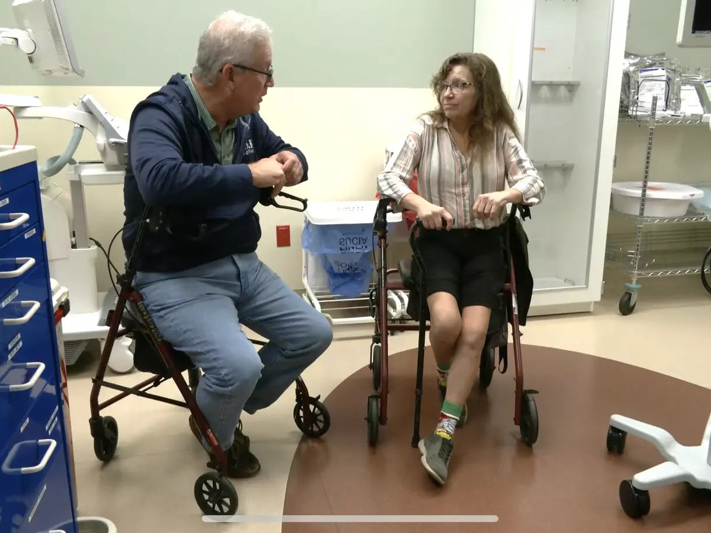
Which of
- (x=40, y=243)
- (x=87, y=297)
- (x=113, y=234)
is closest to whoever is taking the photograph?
(x=40, y=243)

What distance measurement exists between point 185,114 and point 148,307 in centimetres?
54

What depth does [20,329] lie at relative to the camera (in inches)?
47.7

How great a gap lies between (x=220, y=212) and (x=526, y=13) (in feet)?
6.32

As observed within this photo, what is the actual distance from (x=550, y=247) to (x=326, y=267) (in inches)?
51.7

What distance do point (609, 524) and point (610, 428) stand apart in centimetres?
40

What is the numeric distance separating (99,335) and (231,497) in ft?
3.66

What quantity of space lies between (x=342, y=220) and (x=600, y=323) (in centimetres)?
146

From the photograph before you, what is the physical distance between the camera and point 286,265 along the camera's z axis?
349 centimetres

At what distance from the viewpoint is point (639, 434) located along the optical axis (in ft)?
6.34

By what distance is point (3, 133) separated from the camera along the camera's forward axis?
2.99 meters

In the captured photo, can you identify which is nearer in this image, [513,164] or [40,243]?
[40,243]

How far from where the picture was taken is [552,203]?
3501mm

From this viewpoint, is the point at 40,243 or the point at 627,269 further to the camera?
the point at 627,269

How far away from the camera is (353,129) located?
3.41 metres

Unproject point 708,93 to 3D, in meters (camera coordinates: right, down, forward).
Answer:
(1.90, -0.93, 3.42)

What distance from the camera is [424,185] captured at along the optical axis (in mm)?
2229

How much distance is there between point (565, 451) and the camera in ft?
6.77

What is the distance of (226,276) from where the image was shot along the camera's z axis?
182 centimetres

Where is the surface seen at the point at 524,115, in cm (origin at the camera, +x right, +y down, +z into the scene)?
(81, -73, 306)

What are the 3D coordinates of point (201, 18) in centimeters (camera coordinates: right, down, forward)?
(-75, -121, 308)

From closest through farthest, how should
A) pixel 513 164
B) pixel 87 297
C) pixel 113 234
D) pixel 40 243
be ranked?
pixel 40 243, pixel 513 164, pixel 87 297, pixel 113 234

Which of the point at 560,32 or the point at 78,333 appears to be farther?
the point at 560,32
